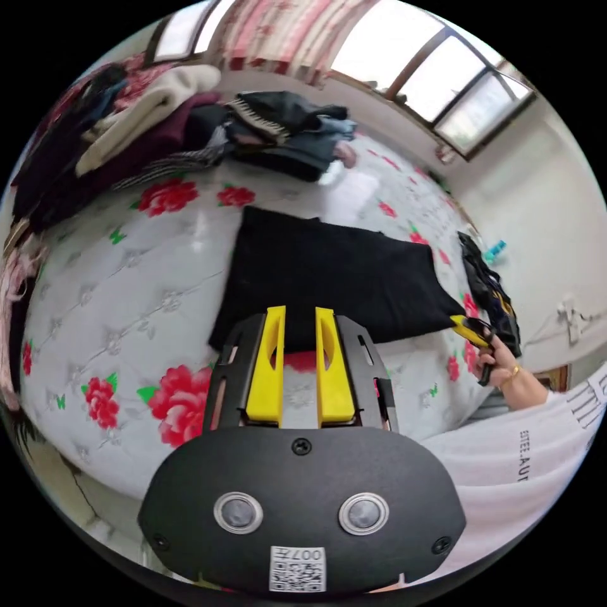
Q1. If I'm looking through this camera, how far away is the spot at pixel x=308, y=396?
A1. Roughly 20.7cm.

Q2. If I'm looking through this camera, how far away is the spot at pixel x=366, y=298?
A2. Roughly 27.5cm.

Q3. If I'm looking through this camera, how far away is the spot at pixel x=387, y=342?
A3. Roughly 27.6cm.

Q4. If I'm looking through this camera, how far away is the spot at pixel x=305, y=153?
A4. Roughly 28.4cm.

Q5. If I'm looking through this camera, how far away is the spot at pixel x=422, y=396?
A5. Roughly 27.0cm.

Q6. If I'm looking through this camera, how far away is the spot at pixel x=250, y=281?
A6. Roughly 21.7cm.

